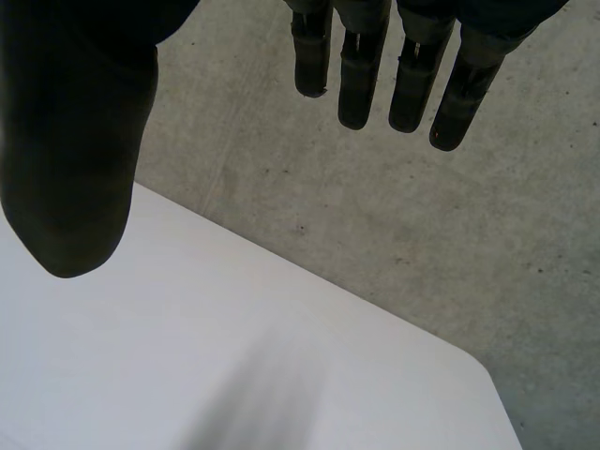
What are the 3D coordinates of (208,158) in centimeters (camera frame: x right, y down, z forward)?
(-18.3, -13.1, 77.0)

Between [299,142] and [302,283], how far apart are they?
0.897 feet

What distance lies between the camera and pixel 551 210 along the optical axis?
0.647 m

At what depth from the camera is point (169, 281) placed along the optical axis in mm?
534

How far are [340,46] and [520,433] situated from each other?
848mm

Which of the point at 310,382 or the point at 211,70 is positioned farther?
the point at 211,70

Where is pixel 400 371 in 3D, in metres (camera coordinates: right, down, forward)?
(0.162, 0.234, 0.574)

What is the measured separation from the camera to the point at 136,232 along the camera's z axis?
0.621m

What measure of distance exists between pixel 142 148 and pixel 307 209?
15.19 inches

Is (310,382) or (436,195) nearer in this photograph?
(310,382)

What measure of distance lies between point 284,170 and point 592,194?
54.7 centimetres

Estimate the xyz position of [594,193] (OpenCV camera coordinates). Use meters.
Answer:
(0.510, -0.049, 0.625)

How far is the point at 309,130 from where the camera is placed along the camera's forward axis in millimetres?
710

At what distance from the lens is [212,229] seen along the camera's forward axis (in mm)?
762

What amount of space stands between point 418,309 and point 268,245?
333mm

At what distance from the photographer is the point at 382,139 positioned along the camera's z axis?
68.3cm

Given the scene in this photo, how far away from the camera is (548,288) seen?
67.6cm

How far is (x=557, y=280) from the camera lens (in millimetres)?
671

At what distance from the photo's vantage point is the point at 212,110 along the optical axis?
745 mm

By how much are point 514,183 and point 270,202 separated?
0.454 m

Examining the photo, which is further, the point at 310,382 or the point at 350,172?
the point at 350,172
